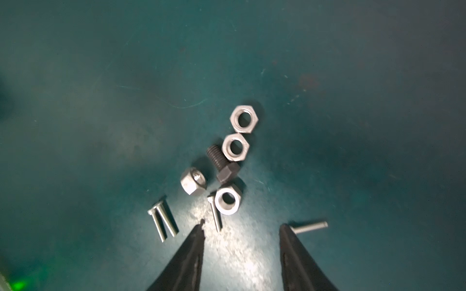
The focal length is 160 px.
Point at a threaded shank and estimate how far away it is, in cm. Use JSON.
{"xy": [216, 155], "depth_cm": 15.2}
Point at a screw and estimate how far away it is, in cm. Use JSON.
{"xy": [211, 197], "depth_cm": 16.1}
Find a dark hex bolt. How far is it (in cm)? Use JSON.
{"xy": [228, 169], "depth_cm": 14.2}
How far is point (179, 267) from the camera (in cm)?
6.3
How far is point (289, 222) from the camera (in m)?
0.155
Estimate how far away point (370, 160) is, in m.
0.143
